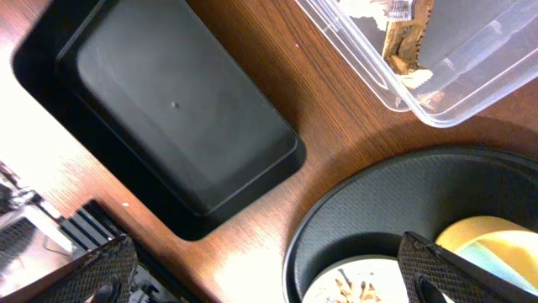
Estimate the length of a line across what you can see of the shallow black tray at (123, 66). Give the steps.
Actual span: about 18.3 cm
Opposite edges: (100, 160), (218, 42)
Span in pixels = sqrt((218 - 100)^2 + (160 - 42)^2) = 167 px
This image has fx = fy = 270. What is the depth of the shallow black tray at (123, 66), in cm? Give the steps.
Distance from the camera = focal length * actual span / span in pixels = 270 * 18.3 / 167 = 29.6 cm
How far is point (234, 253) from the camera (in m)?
0.370
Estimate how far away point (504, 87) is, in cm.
17.0
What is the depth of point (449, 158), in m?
0.295
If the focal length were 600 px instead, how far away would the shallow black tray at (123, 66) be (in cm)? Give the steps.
Distance from the camera = focal length * actual span / span in pixels = 600 * 18.3 / 167 = 65.7 cm
